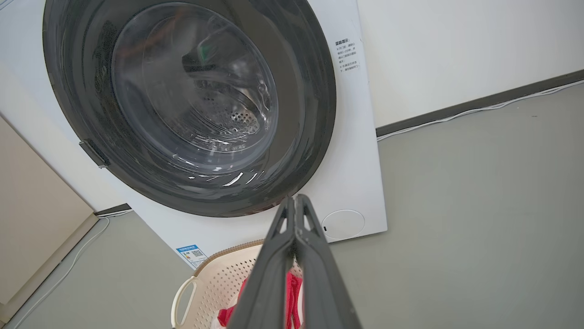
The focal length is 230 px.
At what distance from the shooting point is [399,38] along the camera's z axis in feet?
2.686

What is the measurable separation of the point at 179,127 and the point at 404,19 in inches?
33.62

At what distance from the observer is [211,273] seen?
0.564 meters

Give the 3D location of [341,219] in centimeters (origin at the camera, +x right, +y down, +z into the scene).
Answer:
(12.9, 9.7, 58.5)

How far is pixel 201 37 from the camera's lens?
370 millimetres

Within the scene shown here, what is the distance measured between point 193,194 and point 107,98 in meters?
0.238

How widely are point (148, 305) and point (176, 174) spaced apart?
47.9 cm

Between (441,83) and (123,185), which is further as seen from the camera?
(441,83)

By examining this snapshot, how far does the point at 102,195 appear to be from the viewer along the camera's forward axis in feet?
4.269

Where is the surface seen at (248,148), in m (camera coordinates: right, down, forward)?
(-0.092, -0.070, 0.470)

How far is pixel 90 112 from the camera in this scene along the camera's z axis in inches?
15.90

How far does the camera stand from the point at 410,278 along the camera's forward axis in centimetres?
50.1

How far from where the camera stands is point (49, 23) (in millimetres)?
312

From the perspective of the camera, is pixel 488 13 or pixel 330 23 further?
pixel 488 13

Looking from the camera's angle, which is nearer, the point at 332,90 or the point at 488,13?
the point at 332,90

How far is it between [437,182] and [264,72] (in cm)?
63.8

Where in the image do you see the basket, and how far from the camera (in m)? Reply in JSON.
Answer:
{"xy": [219, 283], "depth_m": 0.580}

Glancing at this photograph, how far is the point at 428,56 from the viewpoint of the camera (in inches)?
33.77
